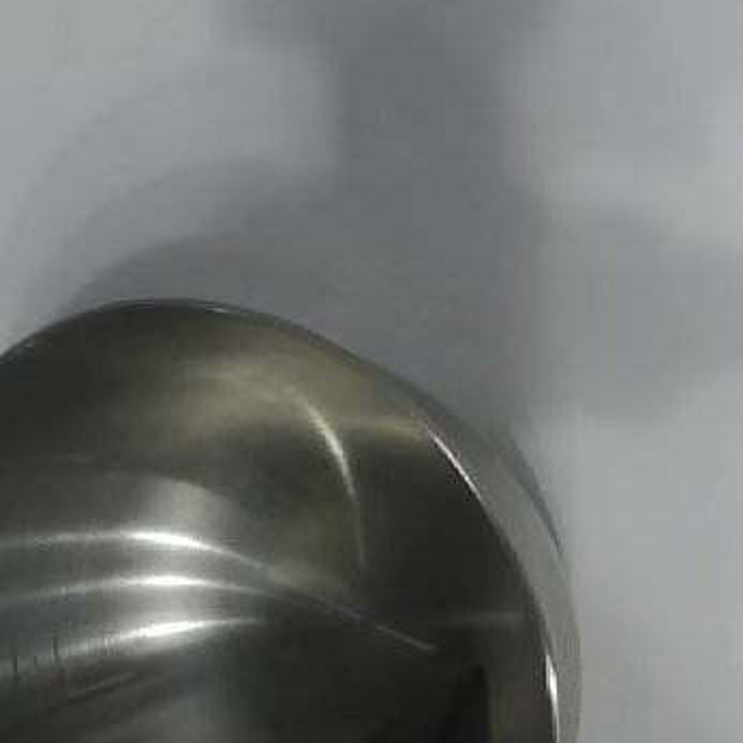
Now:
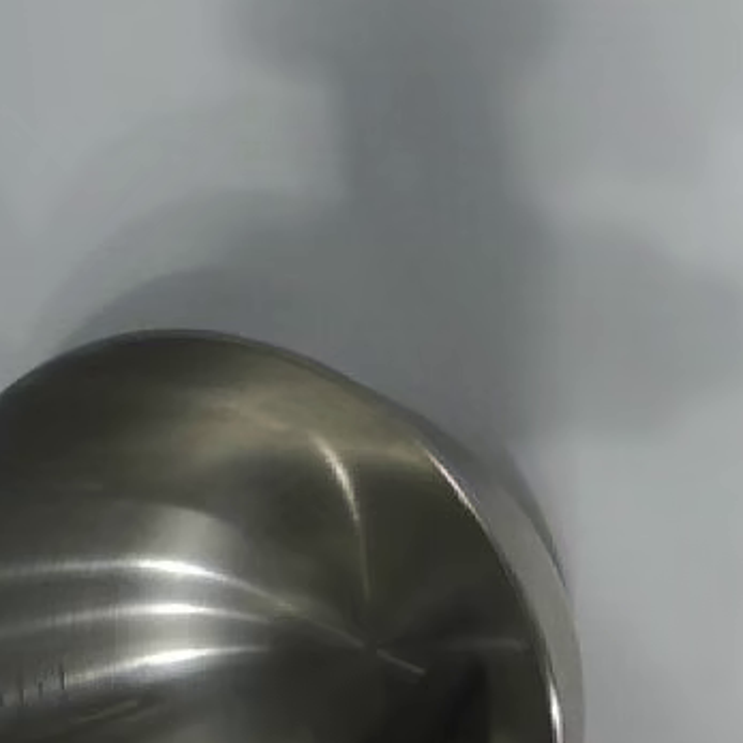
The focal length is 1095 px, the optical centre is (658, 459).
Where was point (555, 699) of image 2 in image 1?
[553, 675]
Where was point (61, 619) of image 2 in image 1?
[54, 591]
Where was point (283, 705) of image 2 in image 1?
[280, 677]
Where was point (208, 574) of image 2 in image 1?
[203, 547]
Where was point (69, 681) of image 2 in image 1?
[64, 654]
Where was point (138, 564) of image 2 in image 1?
[131, 536]
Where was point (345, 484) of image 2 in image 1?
[340, 457]
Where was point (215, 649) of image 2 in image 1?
[211, 621]
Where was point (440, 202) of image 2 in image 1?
[433, 170]
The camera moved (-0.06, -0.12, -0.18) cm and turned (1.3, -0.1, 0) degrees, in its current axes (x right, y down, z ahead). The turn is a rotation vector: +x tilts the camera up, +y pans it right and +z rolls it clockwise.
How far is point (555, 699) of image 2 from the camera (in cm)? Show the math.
Match in image 1: (553, 675)
Lens distortion: small
Corrected for the turn = (553, 675) rotated by (-1.3, 0.1, 0) degrees = (554, 701)
Disparity in y = 701 - 699 = 2 px, too small to triangulate
Depth ~ 26.0 cm
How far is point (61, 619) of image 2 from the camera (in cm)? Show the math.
Match in image 1: (54, 591)
Lens distortion: too large to triangulate
Depth ~ 31.2 cm
